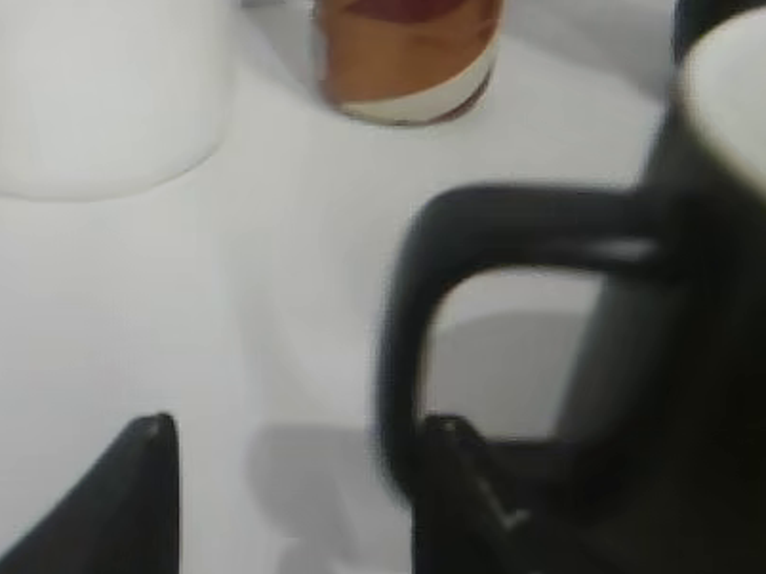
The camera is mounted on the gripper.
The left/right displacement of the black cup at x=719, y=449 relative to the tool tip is 1.9 in to the right.
